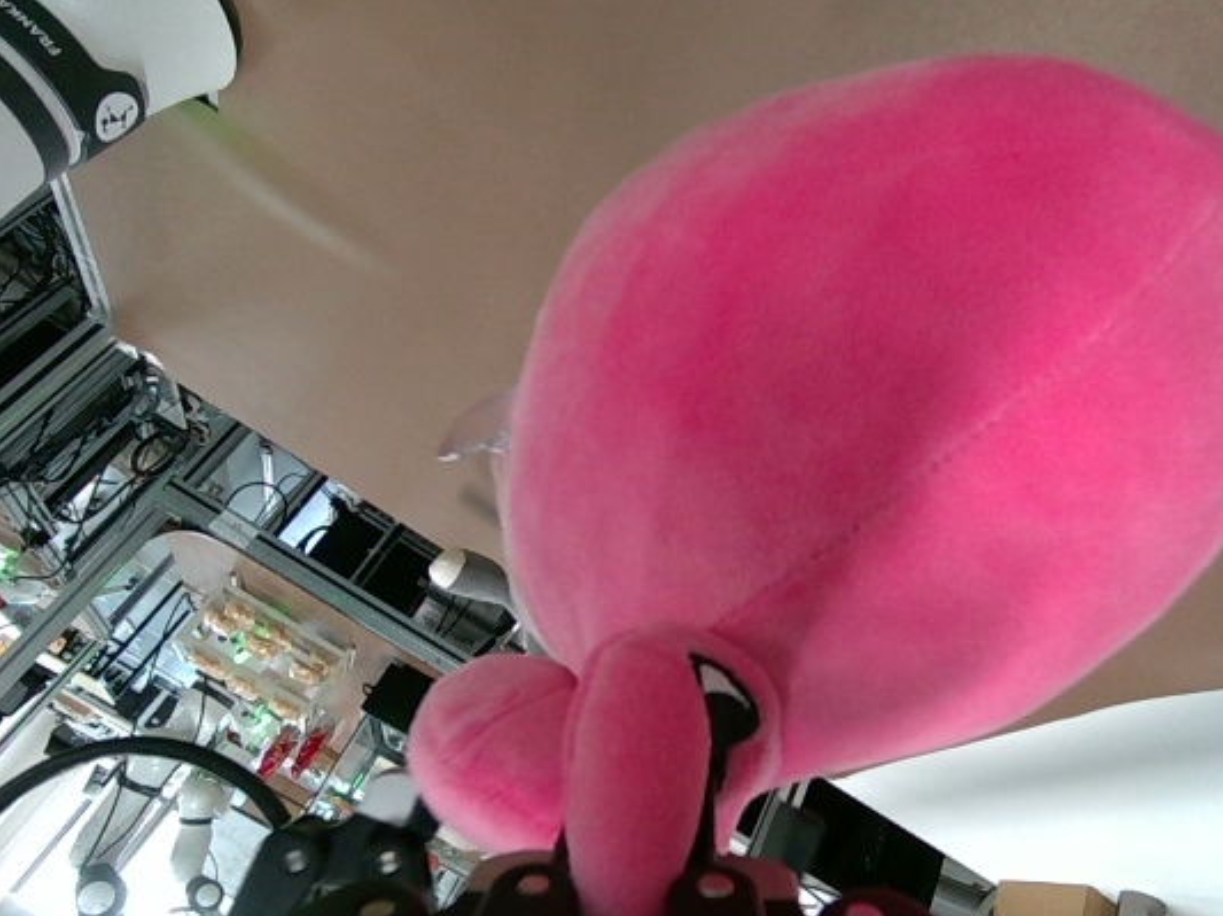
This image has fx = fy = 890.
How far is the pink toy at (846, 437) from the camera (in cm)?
17.0
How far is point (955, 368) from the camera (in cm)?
16.1
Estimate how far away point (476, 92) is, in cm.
57.8
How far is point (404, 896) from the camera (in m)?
0.116
